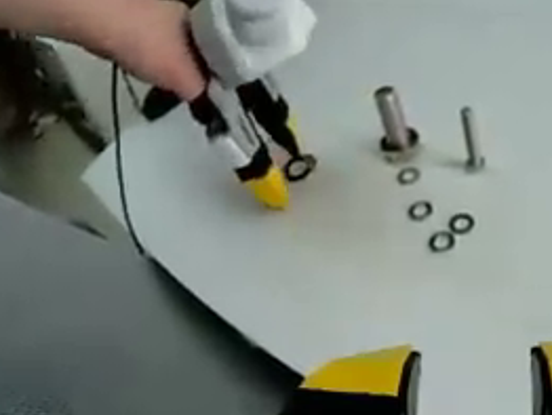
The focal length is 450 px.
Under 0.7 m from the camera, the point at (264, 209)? yes
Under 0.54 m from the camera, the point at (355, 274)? yes
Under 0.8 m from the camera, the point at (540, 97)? yes
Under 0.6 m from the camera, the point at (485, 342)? yes
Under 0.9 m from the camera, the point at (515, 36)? yes
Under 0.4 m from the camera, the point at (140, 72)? yes
